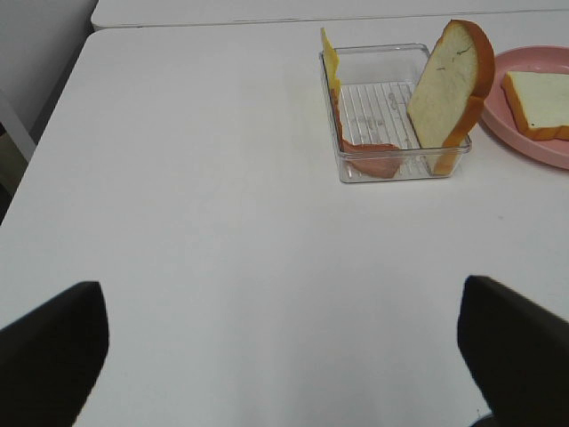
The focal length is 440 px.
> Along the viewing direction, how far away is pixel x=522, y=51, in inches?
Looks like 22.8 in.
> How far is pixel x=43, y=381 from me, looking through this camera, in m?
Its depth is about 0.091 m.
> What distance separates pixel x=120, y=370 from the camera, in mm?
It's about 352 mm away.
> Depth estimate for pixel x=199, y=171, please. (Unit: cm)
Somewhere near 49.1 cm.
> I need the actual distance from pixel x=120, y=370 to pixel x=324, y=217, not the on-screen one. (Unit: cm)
My estimate is 22.7 cm.
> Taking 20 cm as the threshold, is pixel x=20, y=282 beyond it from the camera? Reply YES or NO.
YES.
